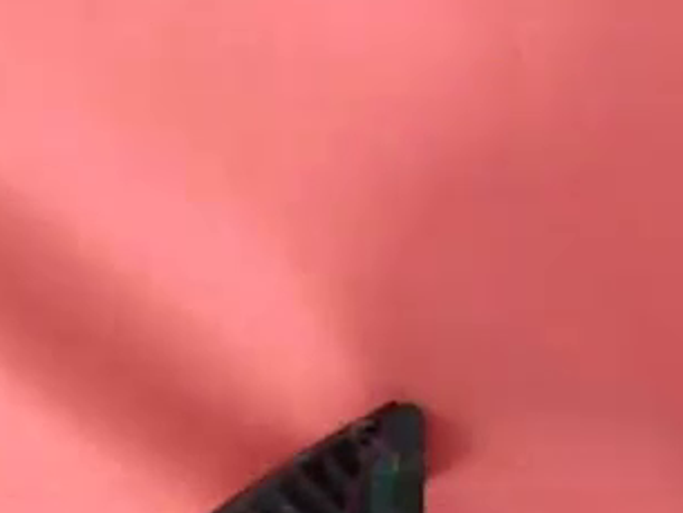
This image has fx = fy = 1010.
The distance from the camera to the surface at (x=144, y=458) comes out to 13.4 cm.
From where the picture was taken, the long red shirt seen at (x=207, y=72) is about 11.8 cm away.
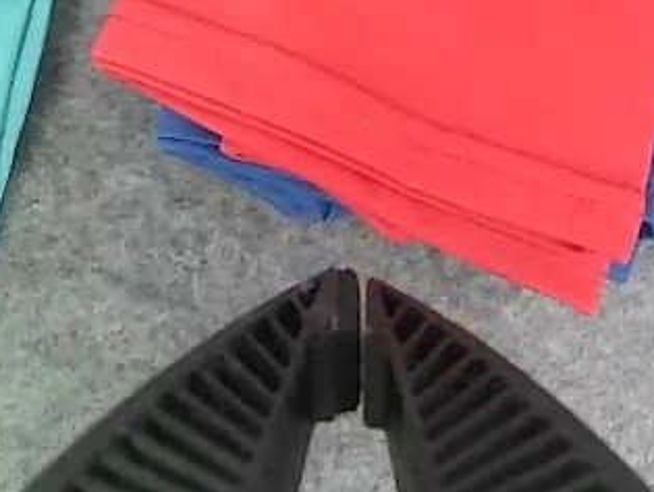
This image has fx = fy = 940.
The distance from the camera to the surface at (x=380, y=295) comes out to 13.2 cm.
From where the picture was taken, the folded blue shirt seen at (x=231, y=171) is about 25.4 cm away.
